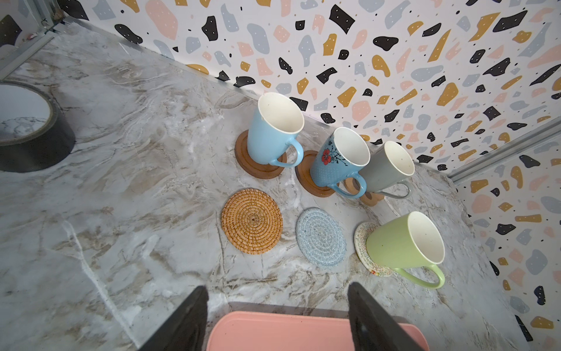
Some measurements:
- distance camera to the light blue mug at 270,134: 30.6 cm
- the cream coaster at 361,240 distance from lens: 40.4 cm
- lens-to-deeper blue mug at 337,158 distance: 34.0 cm
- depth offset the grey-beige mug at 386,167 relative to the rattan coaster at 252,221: 6.8 cm
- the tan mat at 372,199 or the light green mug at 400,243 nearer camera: The light green mug
